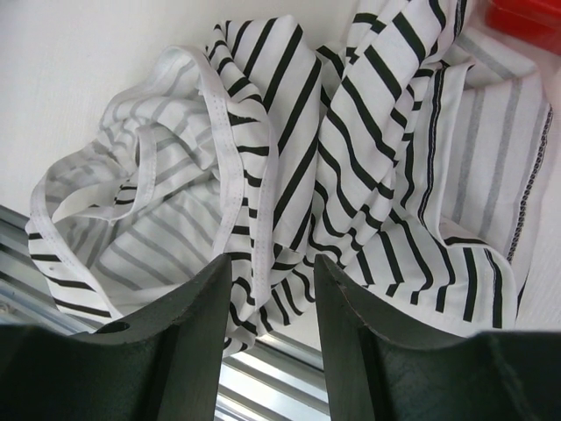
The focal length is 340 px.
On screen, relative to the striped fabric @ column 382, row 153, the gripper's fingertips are lower.
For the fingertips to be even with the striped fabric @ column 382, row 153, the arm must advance 6.1 centimeters.
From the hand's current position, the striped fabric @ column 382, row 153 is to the right.
